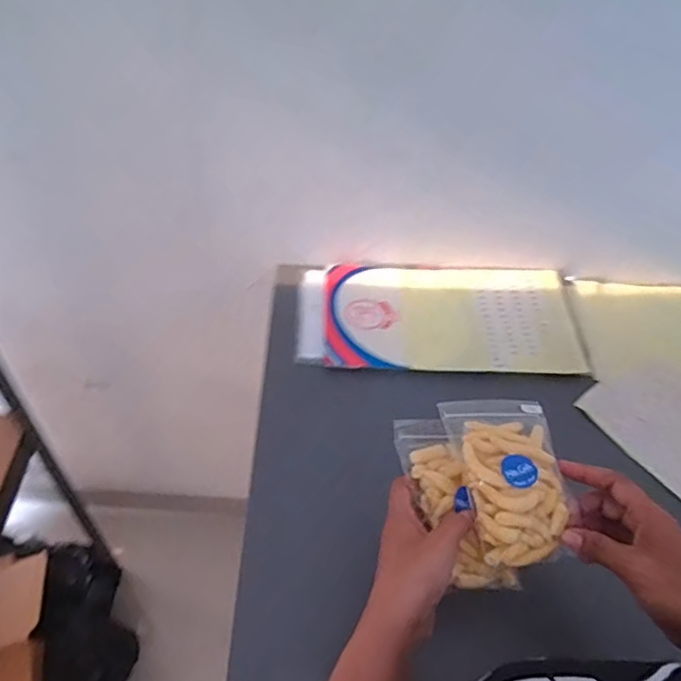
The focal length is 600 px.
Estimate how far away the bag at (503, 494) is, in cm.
49.8
